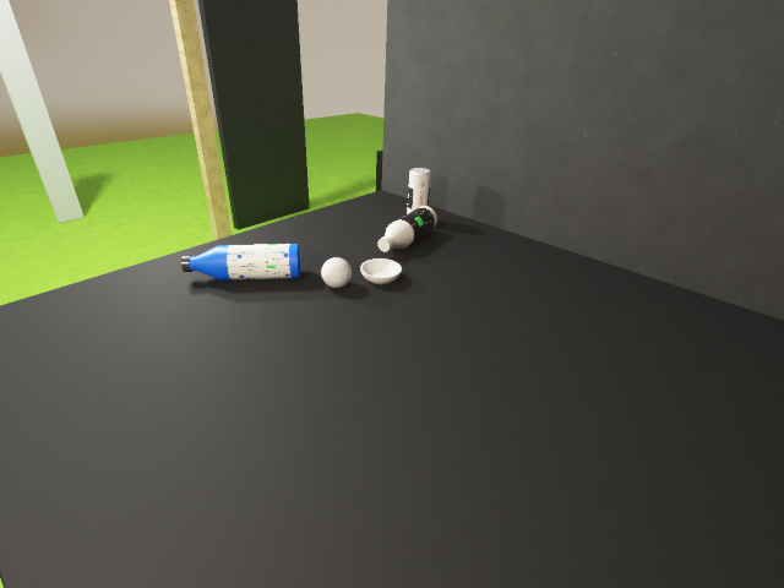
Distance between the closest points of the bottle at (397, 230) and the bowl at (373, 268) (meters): 0.04m
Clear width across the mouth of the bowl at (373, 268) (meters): 0.07m
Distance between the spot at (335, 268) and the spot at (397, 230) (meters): 0.21m
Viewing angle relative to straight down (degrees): 59°
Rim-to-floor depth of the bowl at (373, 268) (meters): 0.02m
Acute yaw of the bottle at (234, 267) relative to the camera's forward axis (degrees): 80°
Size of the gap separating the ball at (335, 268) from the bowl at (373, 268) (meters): 0.02m
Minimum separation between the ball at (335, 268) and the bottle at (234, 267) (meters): 0.04m
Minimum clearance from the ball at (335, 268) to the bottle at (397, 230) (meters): 0.12m
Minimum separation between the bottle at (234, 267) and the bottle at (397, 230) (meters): 0.17m
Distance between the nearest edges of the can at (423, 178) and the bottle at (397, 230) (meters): 0.01m
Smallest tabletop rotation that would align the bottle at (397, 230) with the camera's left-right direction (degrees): 59°
